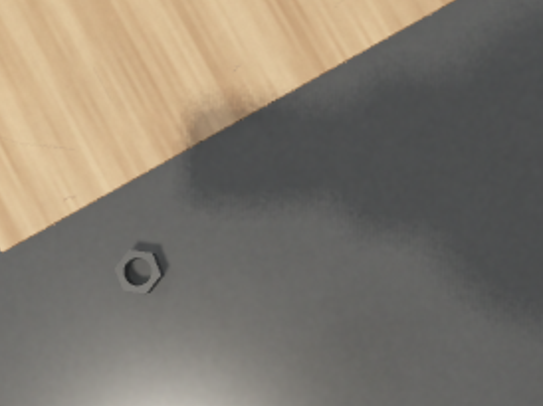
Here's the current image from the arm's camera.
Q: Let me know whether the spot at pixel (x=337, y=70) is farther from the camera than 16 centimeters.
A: yes
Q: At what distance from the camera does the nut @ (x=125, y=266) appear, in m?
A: Close to 0.208 meters.
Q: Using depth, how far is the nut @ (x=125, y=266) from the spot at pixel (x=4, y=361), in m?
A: It's about 0.051 meters.
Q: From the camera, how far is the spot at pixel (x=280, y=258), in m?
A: The spot at pixel (x=280, y=258) sits about 0.213 meters away.
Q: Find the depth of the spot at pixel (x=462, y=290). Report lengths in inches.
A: Somewhere near 8.3 inches.
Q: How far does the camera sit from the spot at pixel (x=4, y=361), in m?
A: It's about 0.212 meters away.
